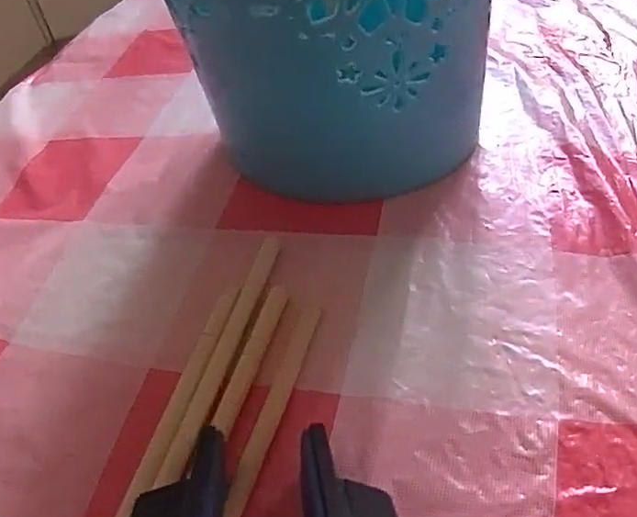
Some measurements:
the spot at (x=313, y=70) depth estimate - 15 cm
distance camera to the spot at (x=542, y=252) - 16 cm
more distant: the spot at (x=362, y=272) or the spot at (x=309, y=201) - the spot at (x=309, y=201)
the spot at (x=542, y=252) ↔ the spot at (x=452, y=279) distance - 3 cm
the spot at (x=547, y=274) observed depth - 16 cm
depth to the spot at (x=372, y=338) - 15 cm
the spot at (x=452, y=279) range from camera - 16 cm
